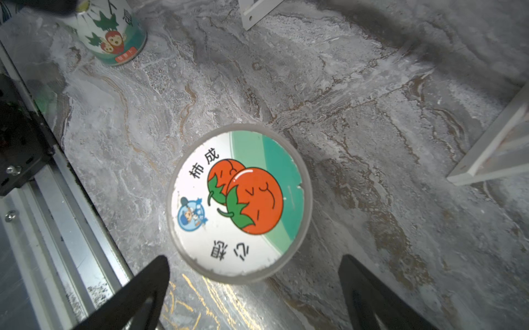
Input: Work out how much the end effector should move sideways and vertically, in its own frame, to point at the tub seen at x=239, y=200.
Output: left by 1.0cm, then up by 2.5cm
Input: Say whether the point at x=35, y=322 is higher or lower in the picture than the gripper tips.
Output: lower
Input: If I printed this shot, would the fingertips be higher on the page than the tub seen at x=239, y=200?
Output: no
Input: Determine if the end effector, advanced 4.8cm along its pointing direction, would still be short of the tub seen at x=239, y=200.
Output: no
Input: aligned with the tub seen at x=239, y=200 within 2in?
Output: yes
